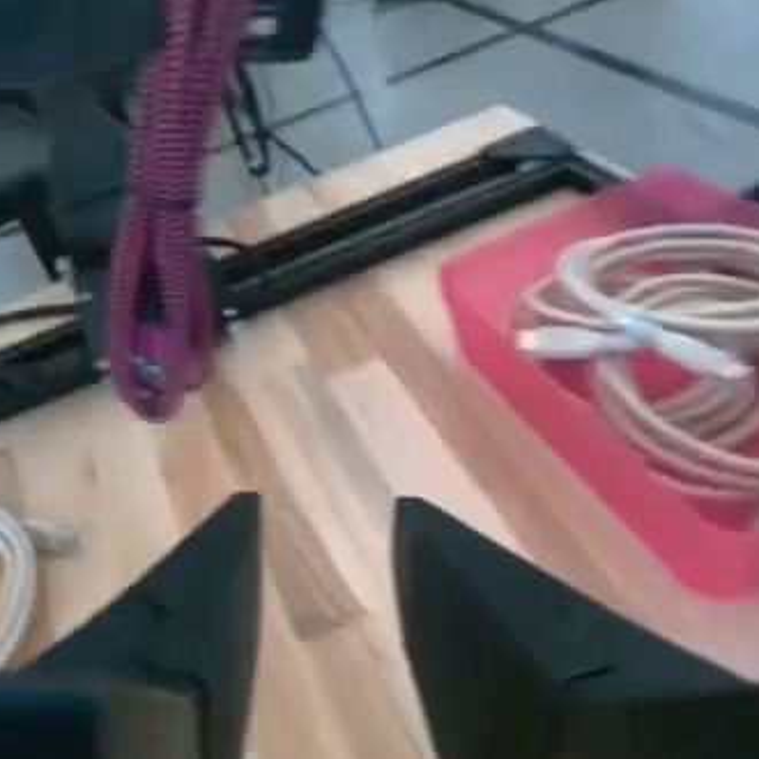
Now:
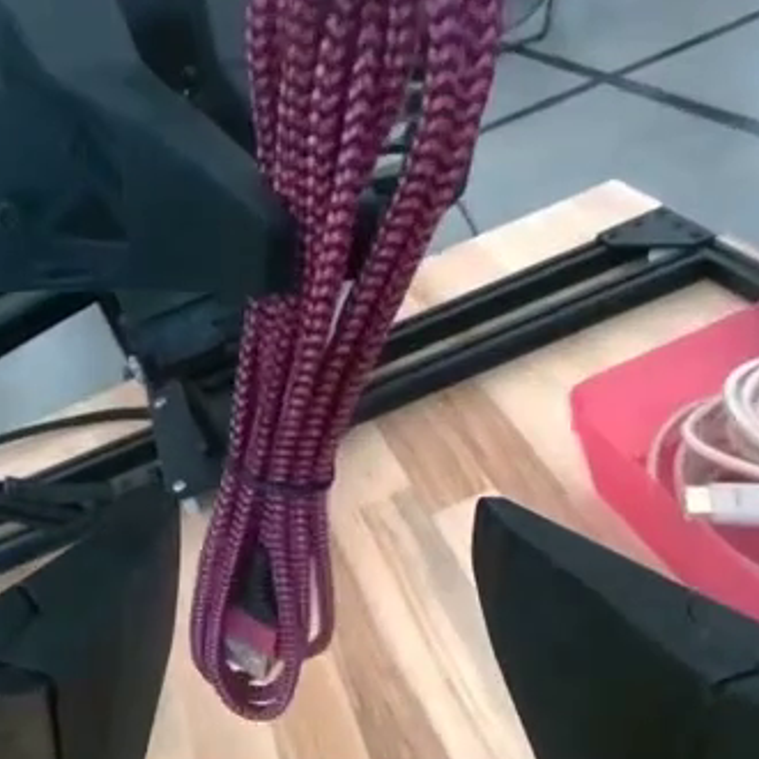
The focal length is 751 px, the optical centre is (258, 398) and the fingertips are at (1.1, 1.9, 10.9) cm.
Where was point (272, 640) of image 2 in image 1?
[164, 341]
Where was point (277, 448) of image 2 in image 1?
[158, 167]
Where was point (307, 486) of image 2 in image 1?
[180, 202]
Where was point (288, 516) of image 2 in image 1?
[170, 228]
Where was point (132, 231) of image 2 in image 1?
[53, 24]
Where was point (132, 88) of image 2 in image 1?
out of view
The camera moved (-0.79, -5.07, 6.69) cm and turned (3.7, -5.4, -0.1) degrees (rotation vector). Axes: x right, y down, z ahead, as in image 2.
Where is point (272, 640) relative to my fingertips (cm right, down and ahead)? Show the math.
In image 1: (164, 341)
Lens distortion: small
Without the rotation = (164, 341) rotated by (-3.7, 5.4, 0.1) degrees = (236, 390)
Disparity in y = 390 - 640 = -250 px
Pixels from centre = 390 - 398 = -8 px
Depth = (focal length × move down - pixels from centre × move ahead) / disparity = (751 × (-5.07) - (-8) × 6.69) / (-250) = (-3807.57 - (-53.52)) / (-250) = -3754.05 / (-250) = 15.0 cm
Right of the camera = (x - centre x) × depth / focal length = (272 - 258) × 15.0 / 751 = 0.3 cm
Down from the camera = (y - centre y) × depth / focal length = (640 - 398) × 15.0 / 751 = 4.8 cm
Offset = (right, down, depth) - fingertips = (0.3, 4.8, 15.0) - (1.1, 1.9, 10.9) = (-0.8, 2.9, 4.1) cm
If I closed now, would that point be between the fingertips? no
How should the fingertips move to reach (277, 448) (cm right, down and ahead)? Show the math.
In image 1: (158, 167)
Lens distortion: small
Without the rotation = (158, 167) rotated by (-3.7, 5.4, 0.1) degrees = (231, 221)
Disparity in y = 221 - 448 = -227 px
Pixels from centre = 221 - 398 = -177 px
Depth = (focal length × move down - pixels from centre × move ahead) / disparity = (751 × (-5.07) - (-177) × 6.69) / (-227) = (-3807.57 - (-1184.13)) / (-227) = -2623.44 / (-227) = 11.6 cm
Right of the camera = (x - centre x) × depth / focal length = (277 - 258) × 11.6 / 751 = 0.3 cm
Down from the camera = (y - centre y) × depth / focal length = (448 - 398) × 11.6 / 751 = 0.8 cm
Offset = (right, down, depth) - fingertips = (0.3, 0.8, 11.6) - (1.1, 1.9, 10.9) = (-0.8, -1.1, 0.7) cm
If I closed now, would that point be between the fingertips? maybe
